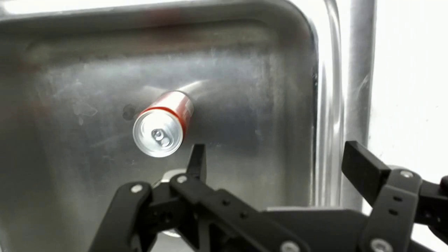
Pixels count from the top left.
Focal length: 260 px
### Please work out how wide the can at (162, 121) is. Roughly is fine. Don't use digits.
five centimetres

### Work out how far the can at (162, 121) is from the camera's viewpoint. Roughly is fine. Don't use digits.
twenty-seven centimetres

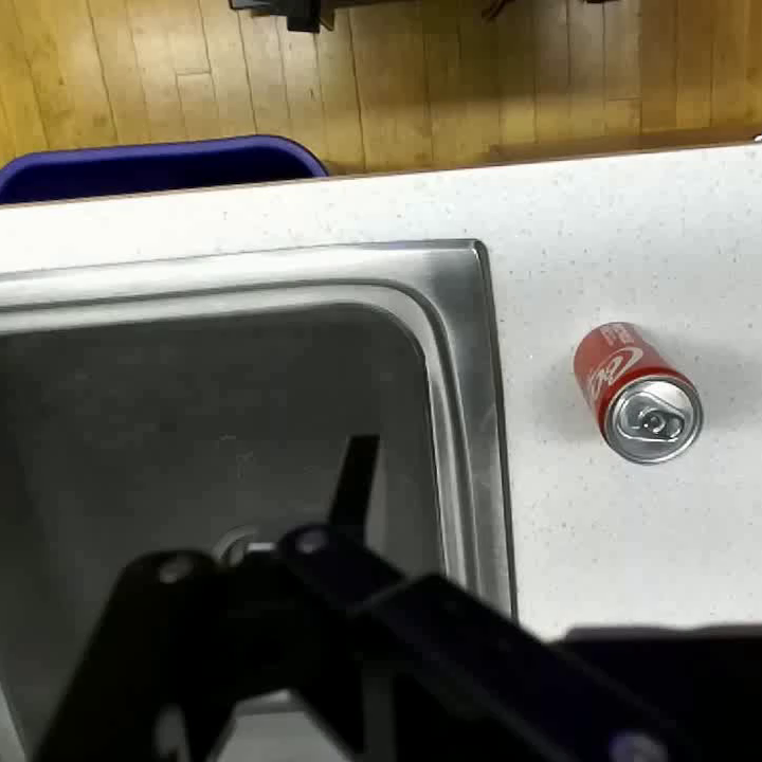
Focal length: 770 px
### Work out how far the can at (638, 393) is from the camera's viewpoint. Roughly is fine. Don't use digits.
forty-two centimetres

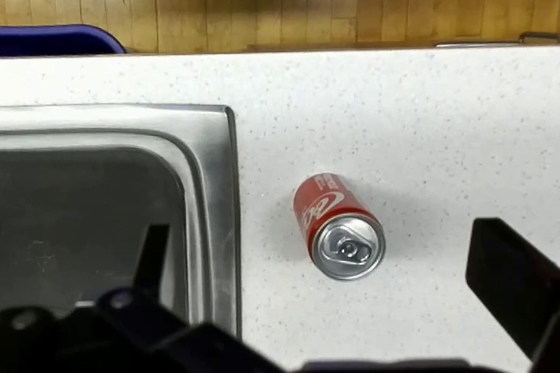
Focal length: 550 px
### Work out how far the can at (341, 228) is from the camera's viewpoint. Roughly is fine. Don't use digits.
forty centimetres

